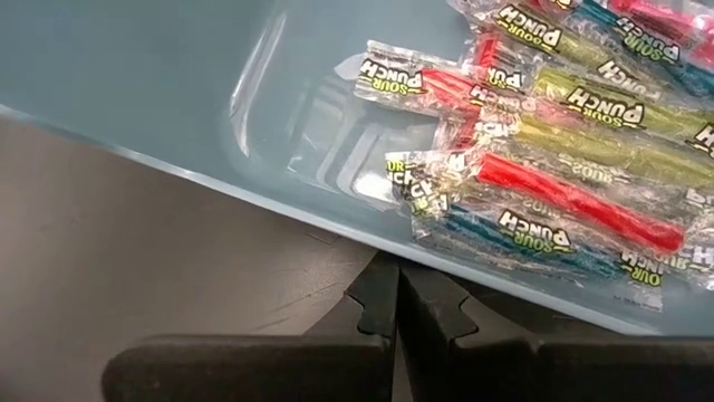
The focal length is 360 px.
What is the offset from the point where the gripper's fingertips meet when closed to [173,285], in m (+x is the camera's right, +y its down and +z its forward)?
(-0.103, 0.021, 0.069)

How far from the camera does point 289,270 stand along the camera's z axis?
0.570 feet

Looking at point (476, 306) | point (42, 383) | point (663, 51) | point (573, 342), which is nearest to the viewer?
point (573, 342)

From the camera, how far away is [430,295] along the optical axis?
0.074m

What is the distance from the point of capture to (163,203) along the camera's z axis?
18.8 cm

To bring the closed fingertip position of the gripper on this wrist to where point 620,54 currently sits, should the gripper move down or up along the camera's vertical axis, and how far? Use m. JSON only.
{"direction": "up", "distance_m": 0.078}

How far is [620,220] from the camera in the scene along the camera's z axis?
13.2 cm

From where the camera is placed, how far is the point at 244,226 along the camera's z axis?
0.592 ft

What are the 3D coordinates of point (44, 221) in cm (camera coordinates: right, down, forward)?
(-17.2, 0.9, 19.5)

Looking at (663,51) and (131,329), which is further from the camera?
(131,329)

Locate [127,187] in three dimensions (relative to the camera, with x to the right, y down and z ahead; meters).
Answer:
(-0.125, -0.010, 0.193)

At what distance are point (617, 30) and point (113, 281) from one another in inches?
10.09

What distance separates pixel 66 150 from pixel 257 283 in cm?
13.8

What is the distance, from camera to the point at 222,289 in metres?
0.176

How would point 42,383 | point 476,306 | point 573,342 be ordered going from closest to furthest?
point 573,342 < point 476,306 < point 42,383

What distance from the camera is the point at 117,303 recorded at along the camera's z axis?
0.180 m

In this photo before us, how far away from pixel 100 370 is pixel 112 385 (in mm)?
182

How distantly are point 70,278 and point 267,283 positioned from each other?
0.106 meters

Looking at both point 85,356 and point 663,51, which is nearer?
point 663,51

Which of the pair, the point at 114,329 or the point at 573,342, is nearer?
the point at 573,342

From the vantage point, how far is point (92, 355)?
6.94 inches

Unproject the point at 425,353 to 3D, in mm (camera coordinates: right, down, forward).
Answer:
(13, 29, 71)

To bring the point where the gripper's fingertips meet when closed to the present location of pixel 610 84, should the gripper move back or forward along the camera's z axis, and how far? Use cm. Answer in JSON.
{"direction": "forward", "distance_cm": 2.9}

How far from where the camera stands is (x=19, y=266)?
0.191 m

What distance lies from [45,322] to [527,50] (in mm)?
263

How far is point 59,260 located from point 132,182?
0.181 feet

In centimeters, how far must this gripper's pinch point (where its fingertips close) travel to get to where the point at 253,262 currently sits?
9.2
